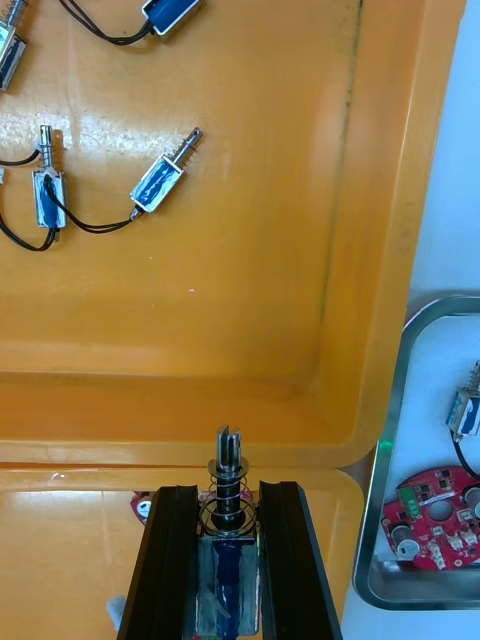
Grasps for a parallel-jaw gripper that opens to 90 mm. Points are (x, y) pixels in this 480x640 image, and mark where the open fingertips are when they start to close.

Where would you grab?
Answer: [[129, 165], [180, 210]]

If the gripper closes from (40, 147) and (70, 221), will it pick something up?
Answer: No

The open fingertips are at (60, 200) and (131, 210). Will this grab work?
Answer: No

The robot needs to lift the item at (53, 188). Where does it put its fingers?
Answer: [[22, 189], [90, 196]]

